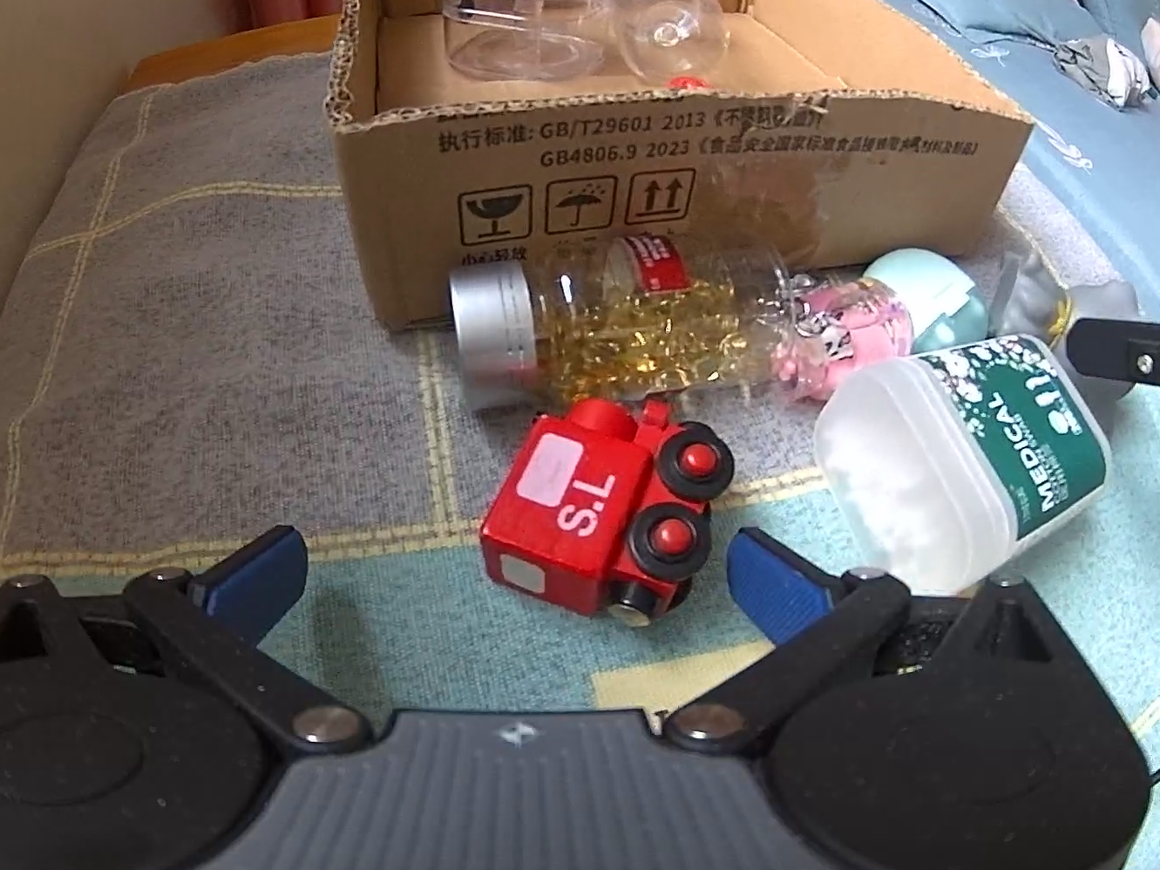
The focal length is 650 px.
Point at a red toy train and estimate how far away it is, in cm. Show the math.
Pixel: (600, 511)
Edges: (513, 464), (709, 542)
Span in the image = sqrt((709 - 513)^2 + (542 - 464)^2) = 211 px
True span: about 4.7 cm
Depth = focal length * true span / span in the image = 650 * 4.7 / 211 = 14.5 cm
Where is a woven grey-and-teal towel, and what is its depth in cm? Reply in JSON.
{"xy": [193, 377], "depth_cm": 19.2}
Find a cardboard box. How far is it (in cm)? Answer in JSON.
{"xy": [851, 137], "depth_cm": 17.1}
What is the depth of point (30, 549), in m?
0.153
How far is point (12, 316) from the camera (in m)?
0.212
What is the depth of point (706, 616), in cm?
15.3
